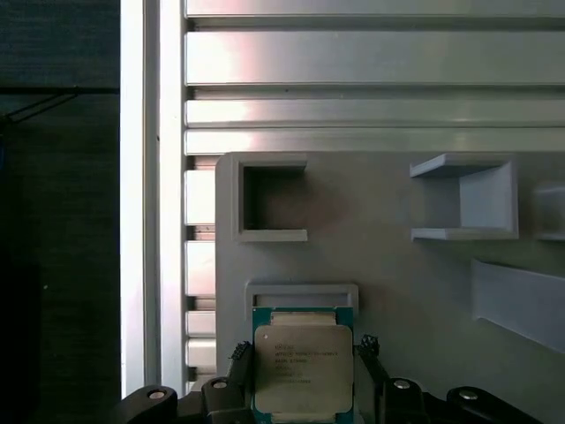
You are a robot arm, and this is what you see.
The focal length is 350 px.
<question>Range to the cpu seen at <303, 378>?</question>
<answer>Maybe 0.153 metres.</answer>
<question>whats closer to the camera the spot at pixel <101, 156> or the spot at pixel <482, 349></question>
<answer>That's the spot at pixel <482, 349>.</answer>
<question>Depth estimate for the grey tray seen at <396, 291>, please.</question>
<answer>It's roughly 0.192 metres from the lens.</answer>
<question>At what distance from the camera does the spot at pixel <326, 161> appear?</question>
<answer>I'd say 0.194 metres.</answer>
<question>Work out how far the spot at pixel <22, 62> is from the camera's viewpoint.</question>
<answer>The spot at pixel <22, 62> sits about 1.059 metres away.</answer>
